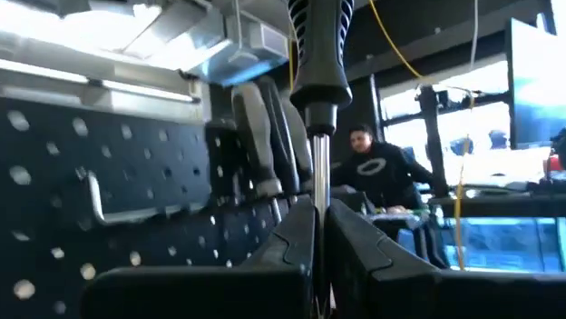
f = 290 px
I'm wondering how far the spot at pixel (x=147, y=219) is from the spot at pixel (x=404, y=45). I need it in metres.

approximately 3.57m

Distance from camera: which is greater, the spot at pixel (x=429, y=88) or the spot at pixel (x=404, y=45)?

the spot at pixel (x=404, y=45)

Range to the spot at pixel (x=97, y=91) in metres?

approximately 3.38m

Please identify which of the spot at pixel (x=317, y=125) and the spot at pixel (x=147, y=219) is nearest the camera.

the spot at pixel (x=317, y=125)

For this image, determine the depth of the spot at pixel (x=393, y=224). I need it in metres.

approximately 2.01m

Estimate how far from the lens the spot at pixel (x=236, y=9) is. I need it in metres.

approximately 3.42m

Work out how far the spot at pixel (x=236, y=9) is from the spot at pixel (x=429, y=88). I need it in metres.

approximately 2.99m

